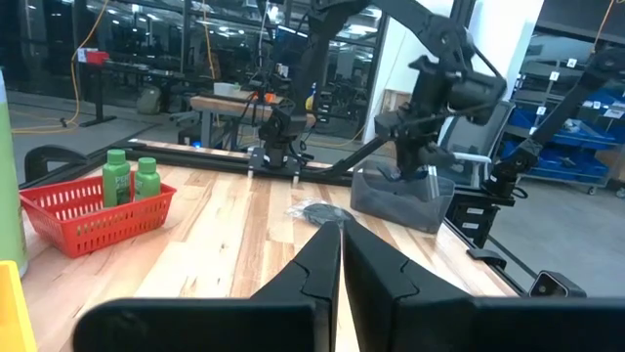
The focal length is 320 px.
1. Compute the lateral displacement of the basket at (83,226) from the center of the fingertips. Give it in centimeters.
My estimate is 28 centimeters left.
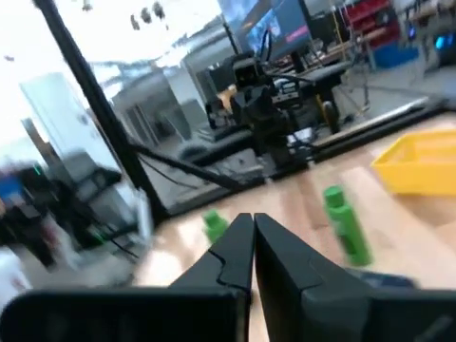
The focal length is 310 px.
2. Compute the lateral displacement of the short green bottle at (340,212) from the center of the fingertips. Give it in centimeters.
My estimate is 12 centimeters right.
